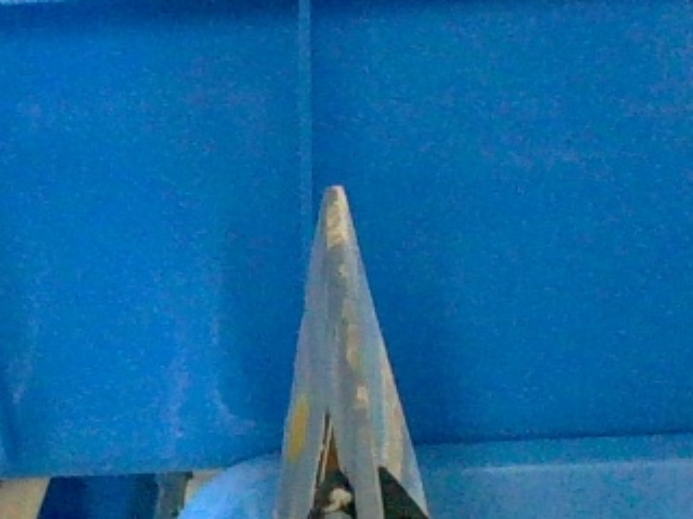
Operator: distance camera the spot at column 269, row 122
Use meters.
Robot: approx. 0.225 m
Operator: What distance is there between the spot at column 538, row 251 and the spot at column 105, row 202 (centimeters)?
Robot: approx. 12.2 cm
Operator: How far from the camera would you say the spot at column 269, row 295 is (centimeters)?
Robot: approx. 25.0 cm
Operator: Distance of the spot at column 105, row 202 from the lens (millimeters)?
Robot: approx. 234 mm
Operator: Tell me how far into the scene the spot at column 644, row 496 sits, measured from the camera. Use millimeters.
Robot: approx. 278 mm
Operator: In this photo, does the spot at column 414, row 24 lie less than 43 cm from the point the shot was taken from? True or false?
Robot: true
